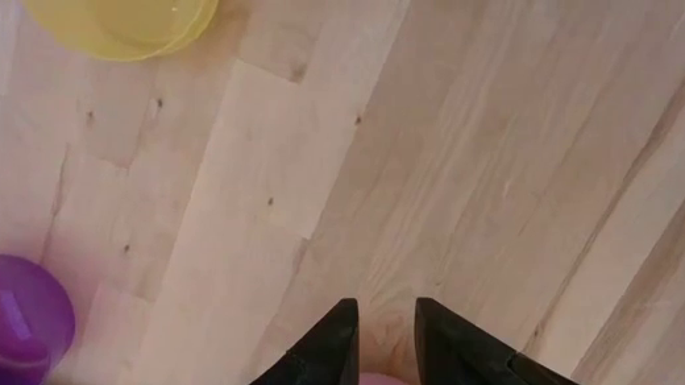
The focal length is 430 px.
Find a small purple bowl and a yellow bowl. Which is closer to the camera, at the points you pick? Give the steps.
Small purple bowl: at (1, 323), depth ≈ 33.1 cm
Yellow bowl: at (125, 30), depth ≈ 28.0 cm
Depths: 28.0 < 33.1
Closer to the camera: yellow bowl
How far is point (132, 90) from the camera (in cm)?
29.2
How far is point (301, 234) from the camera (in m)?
0.316
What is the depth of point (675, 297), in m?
0.322
